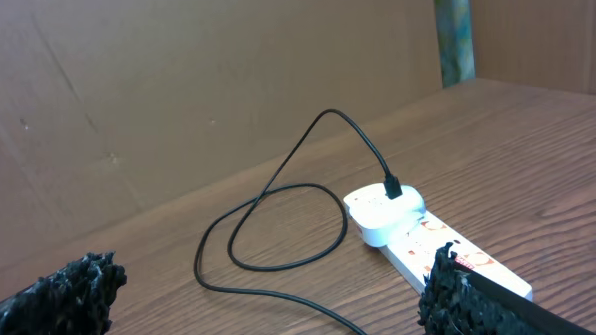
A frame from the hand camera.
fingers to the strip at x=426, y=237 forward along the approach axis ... 6.8in.
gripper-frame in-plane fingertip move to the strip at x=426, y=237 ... Right by 5.6in and down by 5.0in.
